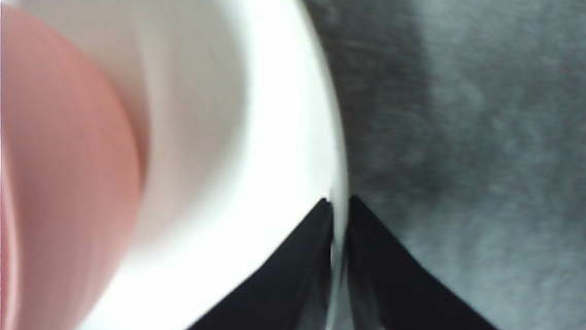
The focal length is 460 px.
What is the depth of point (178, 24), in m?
0.148
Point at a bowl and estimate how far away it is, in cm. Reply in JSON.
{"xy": [52, 166], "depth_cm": 11.7}
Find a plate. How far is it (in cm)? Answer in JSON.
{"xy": [207, 62], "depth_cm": 14.5}
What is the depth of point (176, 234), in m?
0.147
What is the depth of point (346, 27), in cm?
13.8
